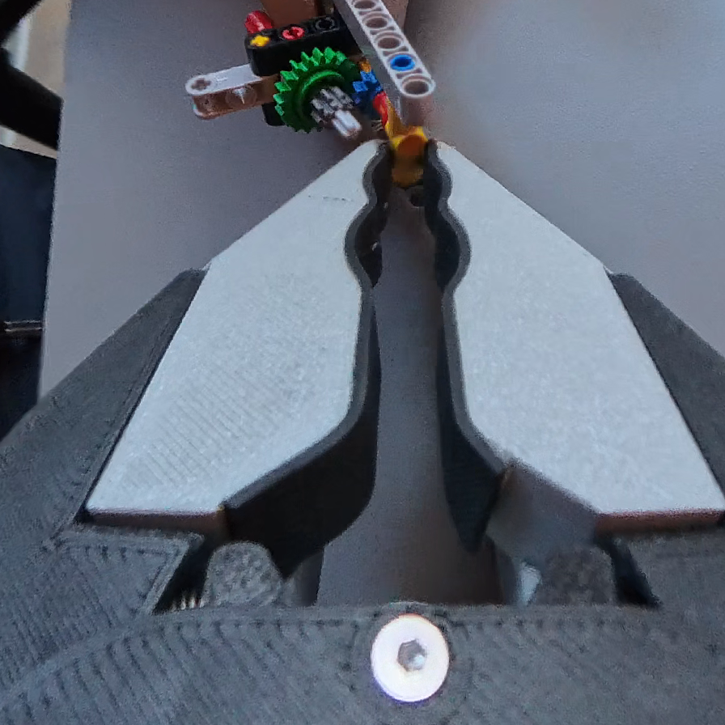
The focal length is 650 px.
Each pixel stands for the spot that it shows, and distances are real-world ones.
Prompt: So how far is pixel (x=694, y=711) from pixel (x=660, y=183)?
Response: roughly 0.099m

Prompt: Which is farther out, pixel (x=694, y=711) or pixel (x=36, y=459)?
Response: Pixel (x=36, y=459) lies farther out.

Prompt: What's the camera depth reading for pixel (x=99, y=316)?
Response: Depth: 0.253m.

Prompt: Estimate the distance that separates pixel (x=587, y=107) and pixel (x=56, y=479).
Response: Best guess: 0.121m.

